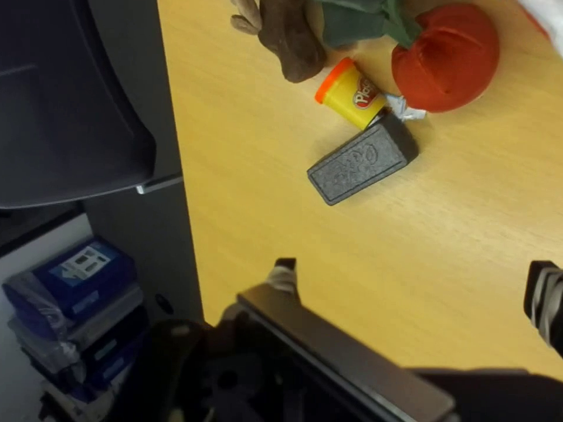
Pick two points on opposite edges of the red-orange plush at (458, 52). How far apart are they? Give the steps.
True size ≈ 8.0 cm
Edges: (395, 81), (497, 35)
Size in the image = √((497 − 395)² + (81 − 35)²) = 112 px
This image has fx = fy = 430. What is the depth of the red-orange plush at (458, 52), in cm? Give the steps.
Depth = focal length × true size / size in the image = 430 × 8.0 / 112 = 30.7 cm
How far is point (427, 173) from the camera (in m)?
0.435
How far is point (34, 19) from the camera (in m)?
0.728
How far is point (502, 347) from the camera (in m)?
0.500
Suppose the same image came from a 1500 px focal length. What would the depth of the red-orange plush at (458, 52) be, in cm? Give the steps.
Depth = focal length × true size / size in the image = 1500 × 8.0 / 112 = 107.1 cm
